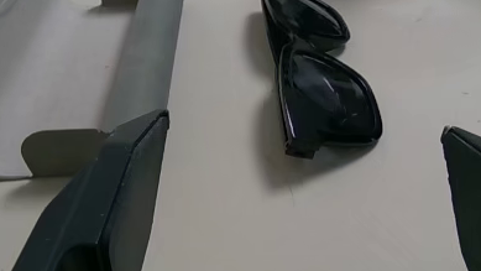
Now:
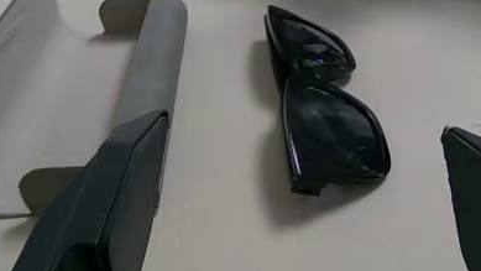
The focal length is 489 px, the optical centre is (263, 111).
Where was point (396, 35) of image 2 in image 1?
[390, 7]
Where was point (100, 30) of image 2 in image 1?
[98, 2]
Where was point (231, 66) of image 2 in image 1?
[228, 36]
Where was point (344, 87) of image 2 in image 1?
[338, 56]
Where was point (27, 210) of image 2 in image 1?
[29, 173]
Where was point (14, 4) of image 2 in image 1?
out of view
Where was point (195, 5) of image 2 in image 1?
out of view
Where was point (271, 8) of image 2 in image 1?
out of view
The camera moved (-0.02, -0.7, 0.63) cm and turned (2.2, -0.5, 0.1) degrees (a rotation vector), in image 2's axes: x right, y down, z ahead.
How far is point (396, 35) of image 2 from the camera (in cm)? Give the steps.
In image 1: (390, 7)
Lens distortion: small
Without the rotation = (390, 7) rotated by (-2.2, 0.5, -0.1) degrees = (393, 26)
Shift in y = 26 - 35 = -9 px, too small to triangulate
Depth ≈ 32.7 cm
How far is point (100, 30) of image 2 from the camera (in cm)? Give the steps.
In image 1: (98, 2)
Lens distortion: small
Without the rotation = (98, 2) rotated by (-2.2, 0.5, -0.1) degrees = (104, 22)
Shift in y = 22 - 30 = -8 px, too small to triangulate
Depth ≈ 34.1 cm
